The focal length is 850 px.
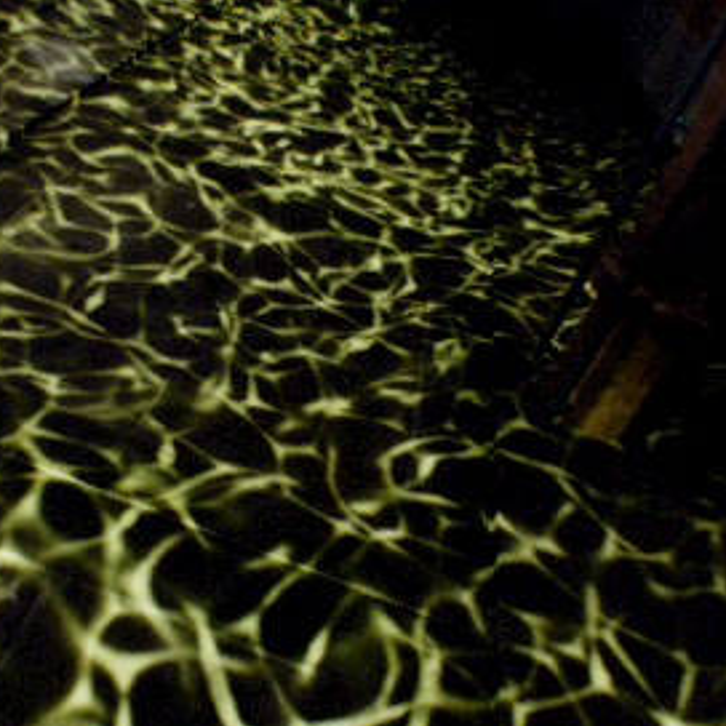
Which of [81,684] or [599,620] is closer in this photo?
[81,684]

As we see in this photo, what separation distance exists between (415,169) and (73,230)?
548 cm

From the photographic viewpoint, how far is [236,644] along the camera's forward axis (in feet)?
15.1

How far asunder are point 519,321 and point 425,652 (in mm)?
4162

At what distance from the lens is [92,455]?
17.0 feet

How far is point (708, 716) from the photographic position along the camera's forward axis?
16.2ft

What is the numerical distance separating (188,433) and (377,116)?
8.27m

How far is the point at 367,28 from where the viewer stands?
17053 millimetres

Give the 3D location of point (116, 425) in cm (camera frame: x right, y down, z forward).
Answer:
(-167, 41, 558)

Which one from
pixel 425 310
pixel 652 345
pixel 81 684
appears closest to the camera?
pixel 81 684

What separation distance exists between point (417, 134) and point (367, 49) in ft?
13.8

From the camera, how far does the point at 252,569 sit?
4.94 m

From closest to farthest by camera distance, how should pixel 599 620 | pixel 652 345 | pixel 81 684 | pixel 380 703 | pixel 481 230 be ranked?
pixel 81 684
pixel 380 703
pixel 599 620
pixel 652 345
pixel 481 230

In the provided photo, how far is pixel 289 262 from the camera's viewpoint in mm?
8355

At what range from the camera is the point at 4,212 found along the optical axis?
7.09 metres

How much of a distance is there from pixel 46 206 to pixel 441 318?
3.82 meters

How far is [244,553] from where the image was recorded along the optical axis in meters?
5.02

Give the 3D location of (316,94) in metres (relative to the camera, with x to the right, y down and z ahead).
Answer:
(-0.75, -4.05, 12.72)

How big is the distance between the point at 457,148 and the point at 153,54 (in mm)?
4527

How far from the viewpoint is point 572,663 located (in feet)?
16.7

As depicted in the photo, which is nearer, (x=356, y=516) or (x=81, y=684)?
(x=81, y=684)

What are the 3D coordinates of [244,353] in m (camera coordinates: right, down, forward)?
(-1.00, -0.09, 6.92)

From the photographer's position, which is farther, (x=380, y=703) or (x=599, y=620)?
(x=599, y=620)
